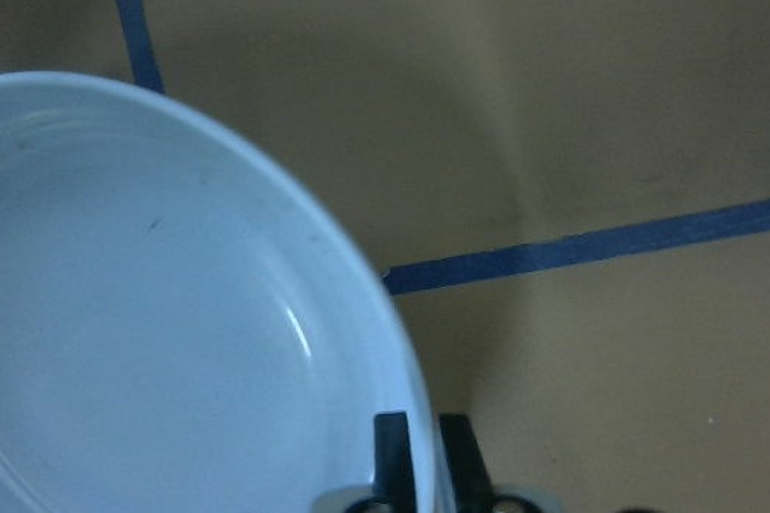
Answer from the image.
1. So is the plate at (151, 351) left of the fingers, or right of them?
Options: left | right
left
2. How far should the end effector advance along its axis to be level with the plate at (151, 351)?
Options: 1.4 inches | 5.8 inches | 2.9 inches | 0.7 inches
2.9 inches
